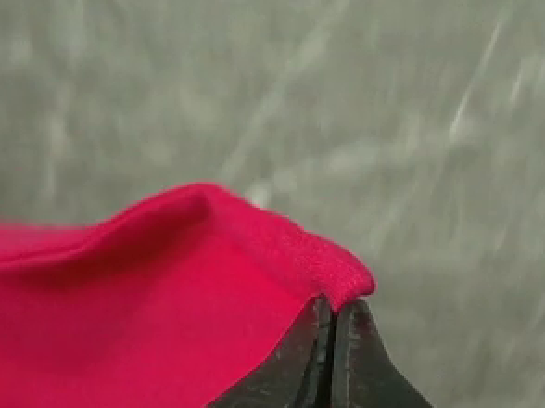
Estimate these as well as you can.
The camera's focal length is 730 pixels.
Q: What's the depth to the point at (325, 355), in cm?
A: 11.3 cm
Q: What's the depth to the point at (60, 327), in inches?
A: 10.9 in
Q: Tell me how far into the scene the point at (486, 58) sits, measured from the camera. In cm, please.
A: 52.0 cm
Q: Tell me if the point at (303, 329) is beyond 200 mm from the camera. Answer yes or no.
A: no
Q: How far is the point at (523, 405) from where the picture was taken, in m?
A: 0.405 m
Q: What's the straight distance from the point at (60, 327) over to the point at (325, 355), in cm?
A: 18.6 cm
